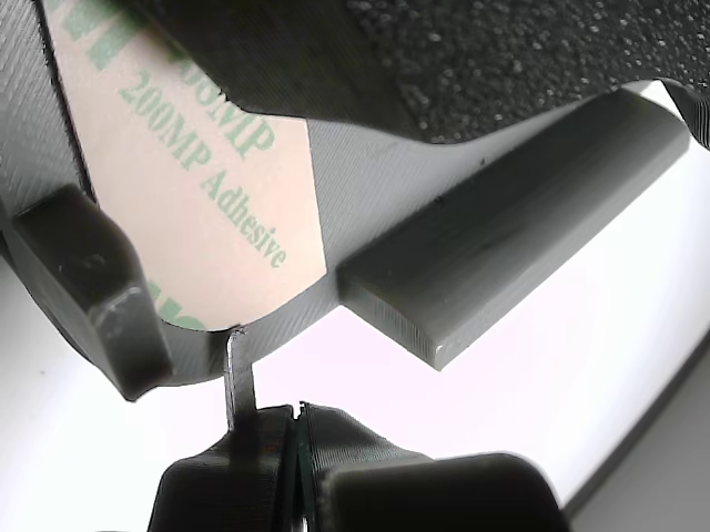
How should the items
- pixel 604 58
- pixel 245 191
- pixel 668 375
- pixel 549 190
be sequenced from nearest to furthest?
pixel 604 58, pixel 245 191, pixel 549 190, pixel 668 375

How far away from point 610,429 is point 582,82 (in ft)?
1.727

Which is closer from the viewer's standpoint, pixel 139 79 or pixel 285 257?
pixel 139 79

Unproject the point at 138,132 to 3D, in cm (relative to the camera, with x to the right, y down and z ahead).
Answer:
(-2.5, -1.7, 8.0)

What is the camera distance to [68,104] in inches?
2.82

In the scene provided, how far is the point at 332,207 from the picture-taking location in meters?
0.112

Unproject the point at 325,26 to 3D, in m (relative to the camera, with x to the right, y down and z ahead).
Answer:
(-0.003, -0.019, 0.053)

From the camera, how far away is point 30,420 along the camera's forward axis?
152 millimetres

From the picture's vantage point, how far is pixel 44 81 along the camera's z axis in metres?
0.069

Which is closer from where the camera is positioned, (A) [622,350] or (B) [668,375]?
(A) [622,350]

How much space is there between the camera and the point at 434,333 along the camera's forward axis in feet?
0.365

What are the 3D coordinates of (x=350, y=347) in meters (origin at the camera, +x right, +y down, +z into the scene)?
(-0.005, 0.019, 0.229)

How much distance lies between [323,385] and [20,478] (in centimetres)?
10.1

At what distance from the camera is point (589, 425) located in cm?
48.8

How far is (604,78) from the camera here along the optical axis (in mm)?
64

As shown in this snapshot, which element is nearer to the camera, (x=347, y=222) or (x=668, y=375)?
(x=347, y=222)

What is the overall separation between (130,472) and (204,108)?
129mm

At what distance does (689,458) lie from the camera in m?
0.662

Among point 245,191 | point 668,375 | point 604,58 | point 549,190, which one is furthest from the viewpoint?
point 668,375

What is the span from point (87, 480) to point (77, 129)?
12.7 centimetres

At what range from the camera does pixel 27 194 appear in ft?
0.241

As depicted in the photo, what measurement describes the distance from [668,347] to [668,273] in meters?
0.130

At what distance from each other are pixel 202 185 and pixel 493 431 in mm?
287
